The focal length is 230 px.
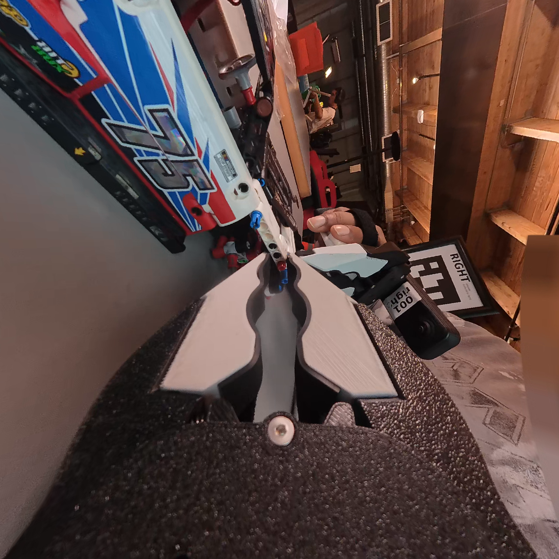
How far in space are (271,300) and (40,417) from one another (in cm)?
21.0

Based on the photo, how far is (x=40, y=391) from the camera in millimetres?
62

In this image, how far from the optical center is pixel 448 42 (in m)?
2.76

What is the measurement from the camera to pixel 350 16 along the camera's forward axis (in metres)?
4.89

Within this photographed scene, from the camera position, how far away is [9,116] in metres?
0.07

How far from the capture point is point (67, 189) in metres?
0.08

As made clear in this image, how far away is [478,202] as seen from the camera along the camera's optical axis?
366.1cm

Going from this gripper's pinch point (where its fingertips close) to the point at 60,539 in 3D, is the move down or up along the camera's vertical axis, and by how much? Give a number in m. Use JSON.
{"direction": "down", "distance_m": 0.057}

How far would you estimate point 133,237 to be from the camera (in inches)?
3.97

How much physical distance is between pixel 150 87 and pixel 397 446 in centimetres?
12.1

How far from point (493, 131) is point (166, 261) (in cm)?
460.8

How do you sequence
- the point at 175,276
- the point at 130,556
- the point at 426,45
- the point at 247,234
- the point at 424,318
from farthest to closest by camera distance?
the point at 426,45, the point at 424,318, the point at 247,234, the point at 175,276, the point at 130,556

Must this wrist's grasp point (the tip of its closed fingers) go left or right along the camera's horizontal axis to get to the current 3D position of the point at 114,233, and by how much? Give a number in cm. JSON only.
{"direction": "left", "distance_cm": 6.5}

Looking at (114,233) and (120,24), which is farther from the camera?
(114,233)

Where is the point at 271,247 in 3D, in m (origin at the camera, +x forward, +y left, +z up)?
(0.139, 0.005, 0.019)

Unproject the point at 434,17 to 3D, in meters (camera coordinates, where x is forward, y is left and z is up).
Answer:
(4.215, -2.792, 4.712)

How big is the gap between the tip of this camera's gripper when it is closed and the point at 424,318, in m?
0.18

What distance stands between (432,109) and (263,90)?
6564mm

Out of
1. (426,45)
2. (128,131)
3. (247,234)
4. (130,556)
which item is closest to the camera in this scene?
(130,556)

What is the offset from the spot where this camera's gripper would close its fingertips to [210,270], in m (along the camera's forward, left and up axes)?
(0.002, 0.045, -0.008)

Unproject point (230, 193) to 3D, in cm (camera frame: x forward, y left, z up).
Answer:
(10.7, 2.2, 3.9)

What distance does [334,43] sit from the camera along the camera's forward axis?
140.43 inches

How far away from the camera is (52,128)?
0.07 m

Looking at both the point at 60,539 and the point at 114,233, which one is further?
the point at 114,233

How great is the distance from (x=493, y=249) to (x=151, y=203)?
5466 mm

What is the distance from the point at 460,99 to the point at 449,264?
12.204 feet
